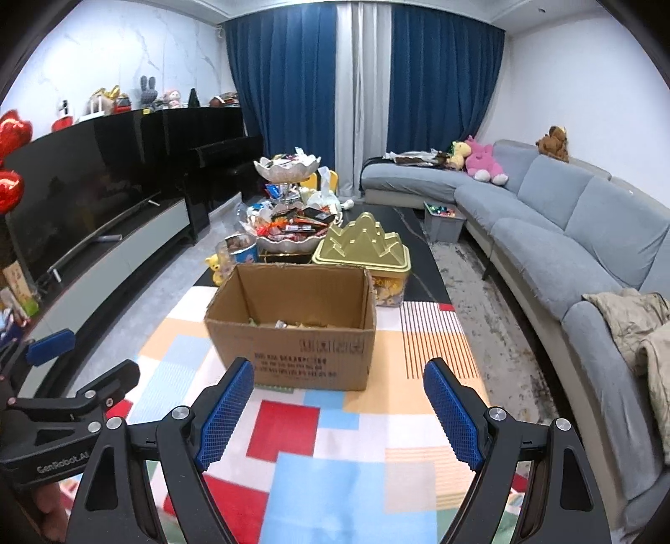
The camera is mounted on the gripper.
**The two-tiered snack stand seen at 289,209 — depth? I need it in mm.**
about 757 mm

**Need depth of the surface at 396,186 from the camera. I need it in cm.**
about 186.6 cm

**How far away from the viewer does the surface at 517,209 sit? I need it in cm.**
about 128.6 cm

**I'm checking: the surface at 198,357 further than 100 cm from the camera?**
nope

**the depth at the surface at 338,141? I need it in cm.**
about 237.0 cm

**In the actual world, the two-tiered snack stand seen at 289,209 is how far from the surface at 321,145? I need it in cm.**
about 206.2 cm

